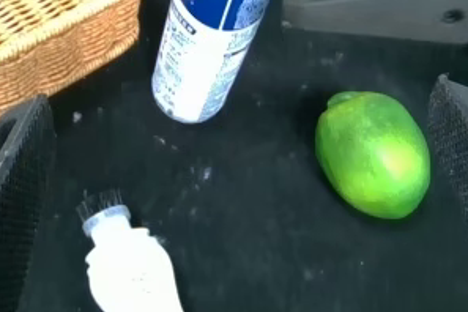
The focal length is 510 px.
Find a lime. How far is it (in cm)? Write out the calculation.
Pixel: (372, 152)
Opposite edges: (372, 93), (372, 215)
Size in pixels = 215 - 93 = 122 px
Actual size ≈ 7.4 cm
Distance from the camera = focal length * actual size / size in pixels = 510 * 7.4 / 122 = 30.9 cm
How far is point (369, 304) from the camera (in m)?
0.306
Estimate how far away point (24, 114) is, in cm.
10.9
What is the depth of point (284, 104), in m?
0.362
